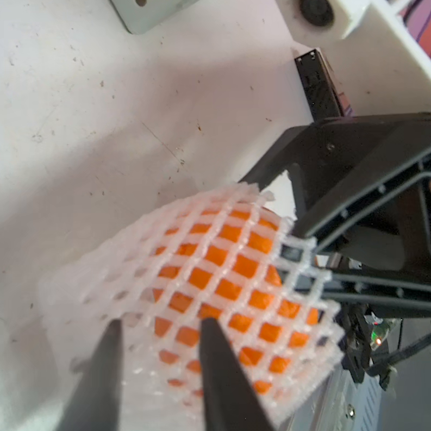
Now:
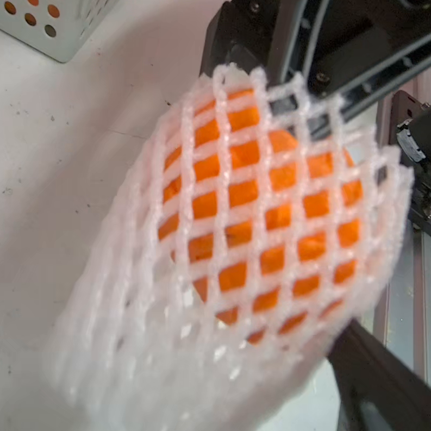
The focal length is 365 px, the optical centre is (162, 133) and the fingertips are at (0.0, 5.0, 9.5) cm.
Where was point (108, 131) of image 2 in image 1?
[146, 128]
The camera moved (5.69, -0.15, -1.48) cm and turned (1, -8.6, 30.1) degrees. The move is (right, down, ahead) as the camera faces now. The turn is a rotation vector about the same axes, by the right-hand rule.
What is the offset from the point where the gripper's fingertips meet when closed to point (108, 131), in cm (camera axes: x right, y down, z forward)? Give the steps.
Match in image 1: (146, 128)
Lens distortion: small
Without the rotation = (146, 128) rotated by (-1, 8.6, -30.1) degrees = (200, 129)
Shift in x = 200 − 108 = 92 px
Pixels from centre = 200 − 162 = 38 px
Depth = (focal length × move right − pixels from centre × move ahead) / shift = (365 × 5.69 − 38 × (-1.48)) / 92 = (2076.85 − (-56.24)) / 92 = 2133.09 / 92 = 23.2 cm
Right of the camera = (x − centre x) × depth / focal length = (108 − 162) × 23.2 / 365 = -3.4 cm
Down from the camera = (y − centre y) × depth / focal length = (131 − 133) × 23.2 / 365 = -0.1 cm
Offset = (right, down, depth) − fingertips = (-3.4, -0.1, 23.2) − (0.0, 5.0, 9.5) = (-3.4, -5.1, 13.7) cm
Between the fingers? no
